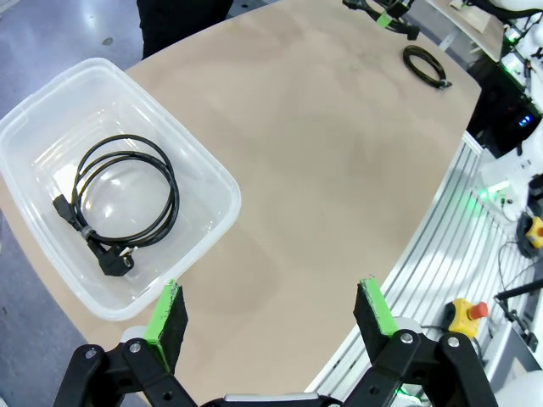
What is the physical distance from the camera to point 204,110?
503mm

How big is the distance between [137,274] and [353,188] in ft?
1.20

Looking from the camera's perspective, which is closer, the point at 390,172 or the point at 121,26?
the point at 390,172

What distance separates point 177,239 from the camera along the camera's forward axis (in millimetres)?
406

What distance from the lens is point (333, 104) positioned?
1.895 feet

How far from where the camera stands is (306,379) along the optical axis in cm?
37.9

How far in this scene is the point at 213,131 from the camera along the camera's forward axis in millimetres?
492

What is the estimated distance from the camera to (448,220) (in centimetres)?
73.2

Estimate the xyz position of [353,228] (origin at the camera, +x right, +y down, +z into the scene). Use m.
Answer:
(0.134, 0.030, 0.483)

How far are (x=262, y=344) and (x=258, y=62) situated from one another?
1.696ft

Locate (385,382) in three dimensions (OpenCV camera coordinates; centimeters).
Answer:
(3.3, 5.0, 7.5)

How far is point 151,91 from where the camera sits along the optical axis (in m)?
0.50

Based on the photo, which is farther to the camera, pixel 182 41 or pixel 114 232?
pixel 182 41

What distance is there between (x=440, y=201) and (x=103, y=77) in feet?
2.67

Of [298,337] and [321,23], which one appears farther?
[321,23]

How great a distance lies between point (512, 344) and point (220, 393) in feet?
2.44

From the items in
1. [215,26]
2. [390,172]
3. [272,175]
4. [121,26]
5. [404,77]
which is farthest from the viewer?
[121,26]

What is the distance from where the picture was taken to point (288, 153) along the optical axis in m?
0.51

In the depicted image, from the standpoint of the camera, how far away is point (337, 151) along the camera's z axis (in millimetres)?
533

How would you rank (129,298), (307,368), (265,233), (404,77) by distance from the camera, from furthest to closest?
(404,77) → (265,233) → (307,368) → (129,298)

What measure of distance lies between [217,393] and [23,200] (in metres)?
0.34

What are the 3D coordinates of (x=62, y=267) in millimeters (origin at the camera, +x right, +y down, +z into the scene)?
(-208, 58, 255)

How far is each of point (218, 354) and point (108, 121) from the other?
39.1 cm
